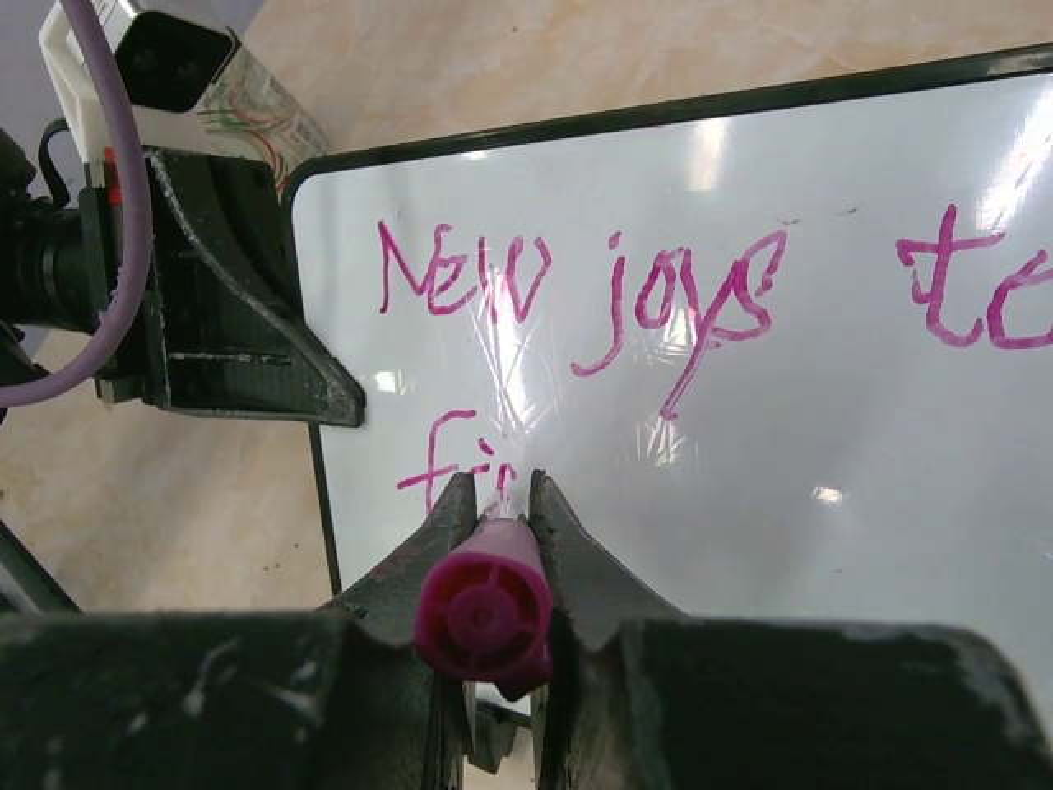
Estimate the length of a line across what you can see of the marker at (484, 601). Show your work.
Actual size ~ 1.4 cm
Edge pixels: (418, 601), (552, 601)
Apparent size = 552 - 418 = 134 px
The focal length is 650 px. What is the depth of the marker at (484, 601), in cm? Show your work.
Distance = focal length * actual size / apparent size = 650 * 1.4 / 134 = 6.8 cm
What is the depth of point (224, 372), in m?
0.256
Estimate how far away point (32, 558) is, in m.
0.460
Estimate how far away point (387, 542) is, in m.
0.258
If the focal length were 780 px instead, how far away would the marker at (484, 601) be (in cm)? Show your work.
Distance = focal length * actual size / apparent size = 780 * 1.4 / 134 = 8.1 cm
